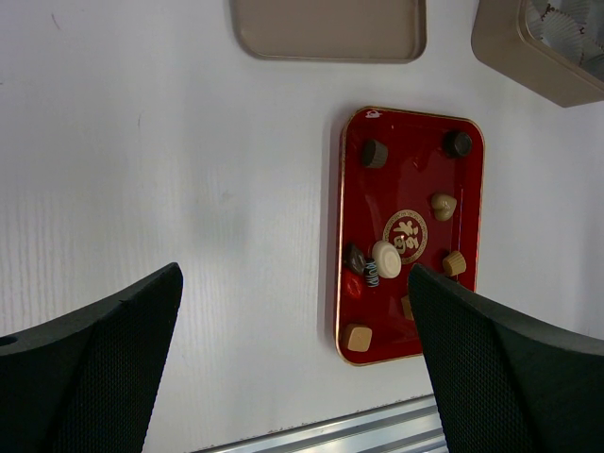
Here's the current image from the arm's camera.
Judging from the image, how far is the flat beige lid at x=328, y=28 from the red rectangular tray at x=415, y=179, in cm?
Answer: It comes to 16.3 centimeters.
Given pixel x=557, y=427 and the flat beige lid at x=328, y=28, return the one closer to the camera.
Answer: Should be pixel x=557, y=427.
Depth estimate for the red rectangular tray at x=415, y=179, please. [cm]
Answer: The camera is 37.3 centimeters from the red rectangular tray at x=415, y=179.
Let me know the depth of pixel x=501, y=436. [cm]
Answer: It's 8.4 centimeters away.
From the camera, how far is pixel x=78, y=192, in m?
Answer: The camera is 0.263 meters from pixel x=78, y=192.
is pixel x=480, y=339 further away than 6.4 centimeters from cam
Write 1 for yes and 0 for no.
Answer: 1
